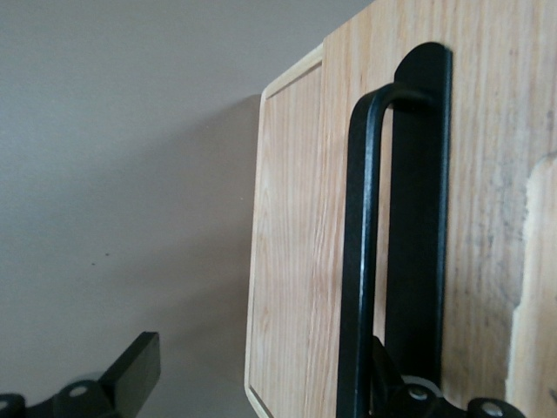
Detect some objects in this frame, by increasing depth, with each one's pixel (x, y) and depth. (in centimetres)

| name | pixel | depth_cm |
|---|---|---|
| wooden door | [499, 337] | 11.6 |
| black metal door handle | [419, 94] | 13.7 |

